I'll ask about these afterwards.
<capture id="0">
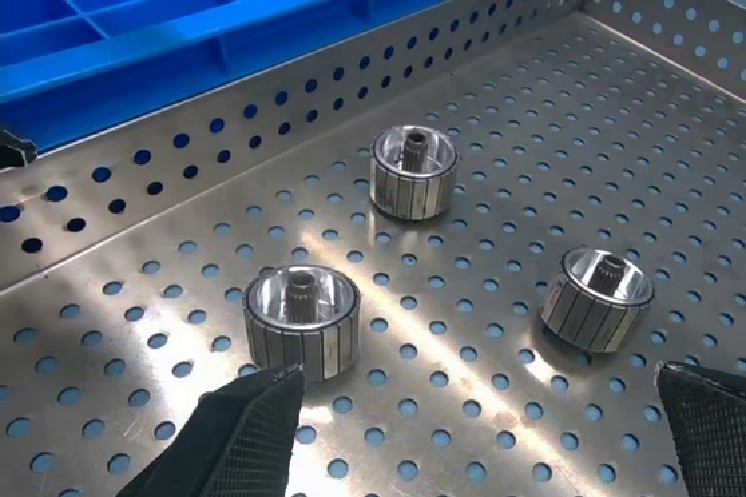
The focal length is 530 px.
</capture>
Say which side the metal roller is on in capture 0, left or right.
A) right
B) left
A
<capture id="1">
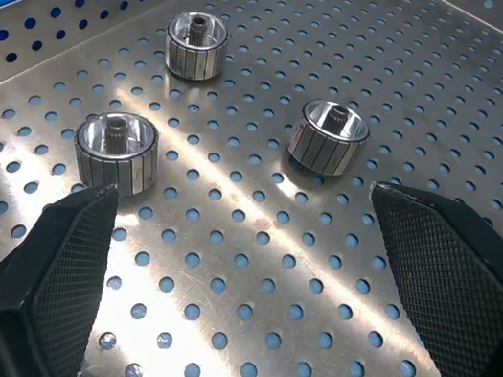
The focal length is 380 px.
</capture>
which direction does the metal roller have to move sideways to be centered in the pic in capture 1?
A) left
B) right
A
